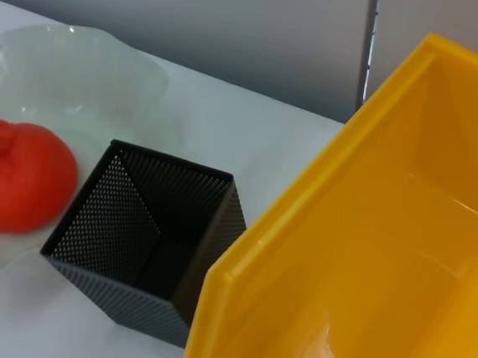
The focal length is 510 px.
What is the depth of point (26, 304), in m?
0.344
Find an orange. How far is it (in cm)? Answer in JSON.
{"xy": [29, 187], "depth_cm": 34.2}
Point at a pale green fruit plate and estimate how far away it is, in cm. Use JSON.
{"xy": [75, 66], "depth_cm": 40.8}
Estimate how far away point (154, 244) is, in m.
0.347
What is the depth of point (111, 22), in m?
0.483
